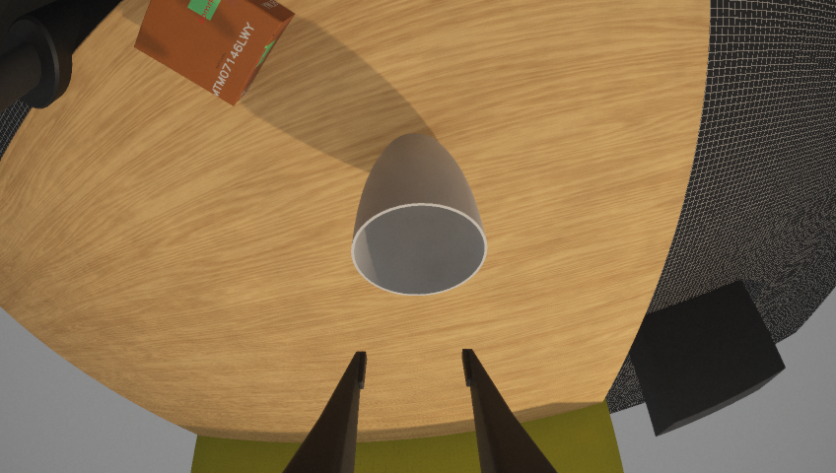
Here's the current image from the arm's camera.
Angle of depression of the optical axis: 45 deg
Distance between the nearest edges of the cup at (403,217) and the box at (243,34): 9.9 centimetres
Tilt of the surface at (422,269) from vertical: 2 deg
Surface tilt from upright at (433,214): 12 deg
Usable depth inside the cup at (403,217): 9.1 centimetres
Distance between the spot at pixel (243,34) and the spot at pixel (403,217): 17.1 centimetres
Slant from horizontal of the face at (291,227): 0 deg
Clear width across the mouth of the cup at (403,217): 7.4 centimetres
